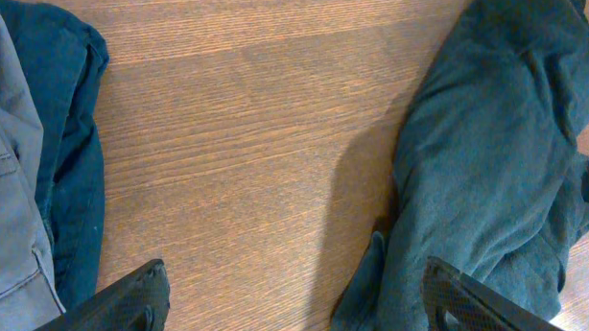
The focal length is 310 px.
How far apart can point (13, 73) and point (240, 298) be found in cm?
21.1

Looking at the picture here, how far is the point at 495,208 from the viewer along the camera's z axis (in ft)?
0.839

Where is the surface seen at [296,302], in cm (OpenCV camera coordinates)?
(0.2, 11.3, 25.6)

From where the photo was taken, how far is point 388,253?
249mm

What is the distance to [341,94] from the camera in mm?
298

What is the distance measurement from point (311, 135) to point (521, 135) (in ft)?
0.670

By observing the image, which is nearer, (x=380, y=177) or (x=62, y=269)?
(x=62, y=269)

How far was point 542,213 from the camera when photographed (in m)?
0.274

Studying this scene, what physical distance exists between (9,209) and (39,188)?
31 millimetres

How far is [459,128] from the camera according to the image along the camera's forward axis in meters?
0.282

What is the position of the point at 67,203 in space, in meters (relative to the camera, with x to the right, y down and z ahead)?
(-0.156, 0.026, 0.213)

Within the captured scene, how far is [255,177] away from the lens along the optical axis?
265mm

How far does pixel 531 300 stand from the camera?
10.28 inches

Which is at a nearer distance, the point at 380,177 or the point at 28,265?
the point at 28,265

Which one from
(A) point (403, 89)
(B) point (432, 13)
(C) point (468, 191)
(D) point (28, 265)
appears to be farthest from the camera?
(B) point (432, 13)

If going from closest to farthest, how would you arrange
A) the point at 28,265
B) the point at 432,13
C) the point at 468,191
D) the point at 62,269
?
the point at 28,265
the point at 62,269
the point at 468,191
the point at 432,13

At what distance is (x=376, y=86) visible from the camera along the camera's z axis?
0.309 meters

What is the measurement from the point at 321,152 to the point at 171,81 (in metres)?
0.143

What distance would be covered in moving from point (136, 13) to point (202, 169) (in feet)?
0.475

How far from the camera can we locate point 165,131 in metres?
0.254

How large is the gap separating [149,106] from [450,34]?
32.0 centimetres

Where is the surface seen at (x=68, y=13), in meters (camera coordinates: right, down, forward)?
(-0.165, -0.110, 0.226)

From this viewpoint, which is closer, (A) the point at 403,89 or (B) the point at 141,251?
(B) the point at 141,251
